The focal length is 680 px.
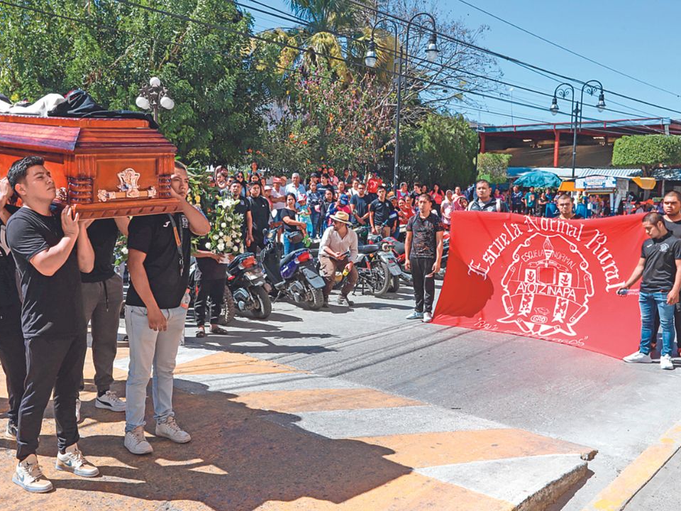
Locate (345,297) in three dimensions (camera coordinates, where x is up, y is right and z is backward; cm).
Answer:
(-72, 9, -1152)

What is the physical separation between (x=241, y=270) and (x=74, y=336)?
5.77 metres

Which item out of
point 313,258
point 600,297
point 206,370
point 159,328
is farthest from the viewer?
point 313,258

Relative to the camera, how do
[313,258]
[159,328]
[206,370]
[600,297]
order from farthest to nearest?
[313,258] → [600,297] → [206,370] → [159,328]

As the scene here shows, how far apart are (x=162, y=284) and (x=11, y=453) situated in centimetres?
154

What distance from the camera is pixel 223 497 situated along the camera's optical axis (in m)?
4.06

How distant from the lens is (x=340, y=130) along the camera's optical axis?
85.4 feet

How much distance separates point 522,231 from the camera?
9.59m

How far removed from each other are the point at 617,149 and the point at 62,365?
1842 inches

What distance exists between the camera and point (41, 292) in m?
3.84

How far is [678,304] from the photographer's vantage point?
811 centimetres

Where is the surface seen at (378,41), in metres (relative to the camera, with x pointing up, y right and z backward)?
(9.17, 1.61, -29.23)

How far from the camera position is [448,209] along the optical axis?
1589 centimetres

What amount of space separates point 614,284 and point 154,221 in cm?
632

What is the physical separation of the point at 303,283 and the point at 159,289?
6.59 metres

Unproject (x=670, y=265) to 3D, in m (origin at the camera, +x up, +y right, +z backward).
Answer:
(-0.11, 3.68, -7.85)

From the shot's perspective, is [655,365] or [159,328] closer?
[159,328]

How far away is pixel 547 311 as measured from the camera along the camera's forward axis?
9226 mm

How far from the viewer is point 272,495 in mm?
4130

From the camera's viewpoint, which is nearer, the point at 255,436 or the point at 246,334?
the point at 255,436

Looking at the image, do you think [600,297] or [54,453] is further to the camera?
[600,297]

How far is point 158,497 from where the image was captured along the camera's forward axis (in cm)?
400

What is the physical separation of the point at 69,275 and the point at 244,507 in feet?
5.65
